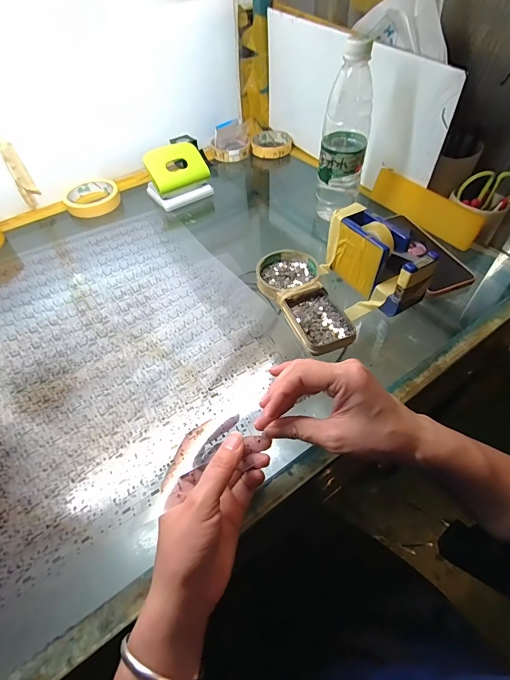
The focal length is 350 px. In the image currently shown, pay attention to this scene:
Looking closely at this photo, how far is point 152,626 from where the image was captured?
0.757ft

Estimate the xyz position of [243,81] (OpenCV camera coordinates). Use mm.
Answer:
(-24, -557, 761)

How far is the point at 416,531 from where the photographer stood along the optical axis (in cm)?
100.5

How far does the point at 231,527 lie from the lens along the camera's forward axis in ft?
0.93

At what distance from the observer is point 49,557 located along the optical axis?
27.1cm

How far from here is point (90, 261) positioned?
539 mm

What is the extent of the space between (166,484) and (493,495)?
0.844 feet

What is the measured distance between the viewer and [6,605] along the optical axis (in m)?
0.26

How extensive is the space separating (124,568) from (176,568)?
5.7cm

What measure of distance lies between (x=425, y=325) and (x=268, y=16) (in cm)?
64.5

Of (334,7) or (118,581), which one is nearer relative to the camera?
(118,581)

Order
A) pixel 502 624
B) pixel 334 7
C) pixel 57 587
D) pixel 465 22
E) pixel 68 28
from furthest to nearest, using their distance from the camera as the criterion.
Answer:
1. pixel 334 7
2. pixel 68 28
3. pixel 465 22
4. pixel 502 624
5. pixel 57 587

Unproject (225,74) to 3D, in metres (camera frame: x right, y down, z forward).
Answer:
(-0.058, -0.524, 0.696)

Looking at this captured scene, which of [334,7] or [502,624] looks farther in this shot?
[334,7]

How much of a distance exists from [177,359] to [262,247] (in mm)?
750

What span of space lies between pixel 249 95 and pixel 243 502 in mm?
827

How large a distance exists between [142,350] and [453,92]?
50.7 cm

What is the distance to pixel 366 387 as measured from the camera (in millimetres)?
257

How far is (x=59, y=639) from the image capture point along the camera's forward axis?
10.31 inches

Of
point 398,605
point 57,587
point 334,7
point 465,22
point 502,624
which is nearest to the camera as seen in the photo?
point 57,587

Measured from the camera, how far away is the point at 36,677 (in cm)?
25.0

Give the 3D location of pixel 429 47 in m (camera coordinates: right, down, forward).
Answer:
(0.250, -0.419, 0.506)

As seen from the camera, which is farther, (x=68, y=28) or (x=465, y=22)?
(x=68, y=28)
